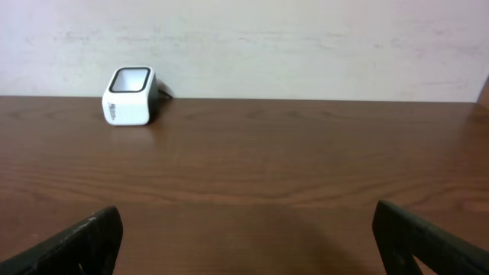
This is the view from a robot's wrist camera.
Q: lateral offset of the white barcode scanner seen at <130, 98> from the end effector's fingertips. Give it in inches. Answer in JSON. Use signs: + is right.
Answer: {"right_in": -8}
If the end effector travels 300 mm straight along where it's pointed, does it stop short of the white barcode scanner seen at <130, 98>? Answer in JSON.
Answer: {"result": true}
